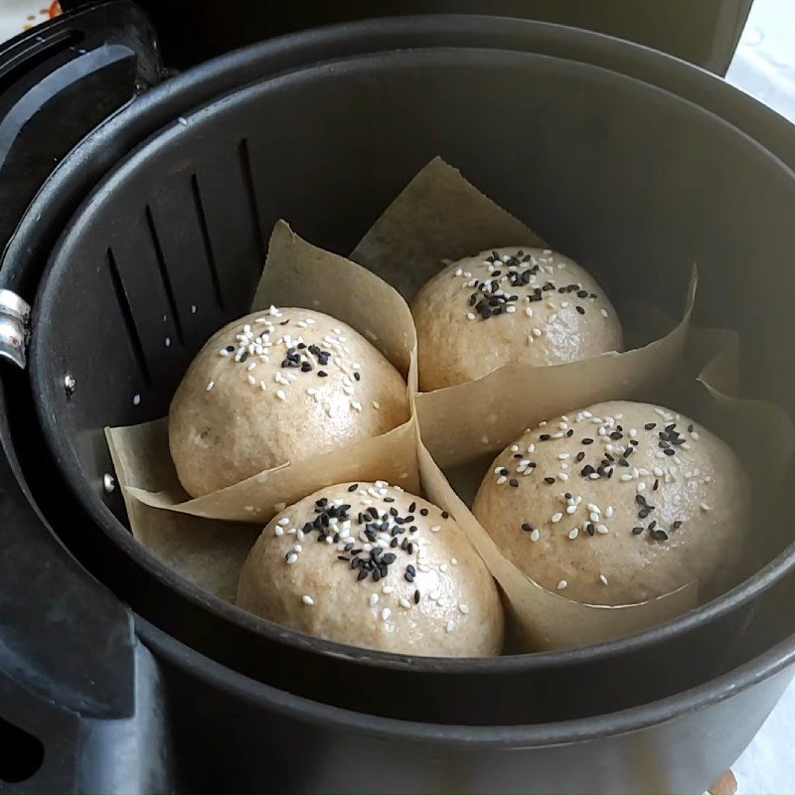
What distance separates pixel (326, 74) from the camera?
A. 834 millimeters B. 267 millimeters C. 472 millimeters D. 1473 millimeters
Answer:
C. 472 millimeters
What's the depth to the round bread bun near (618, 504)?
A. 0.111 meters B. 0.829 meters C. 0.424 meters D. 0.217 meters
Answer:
C. 0.424 meters
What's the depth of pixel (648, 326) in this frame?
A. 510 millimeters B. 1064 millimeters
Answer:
A. 510 millimeters
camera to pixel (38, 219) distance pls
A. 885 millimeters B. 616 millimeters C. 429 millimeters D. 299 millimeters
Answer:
C. 429 millimeters
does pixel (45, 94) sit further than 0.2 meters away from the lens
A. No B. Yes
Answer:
B. Yes
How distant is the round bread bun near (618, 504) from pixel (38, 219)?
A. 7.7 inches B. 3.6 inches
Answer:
A. 7.7 inches
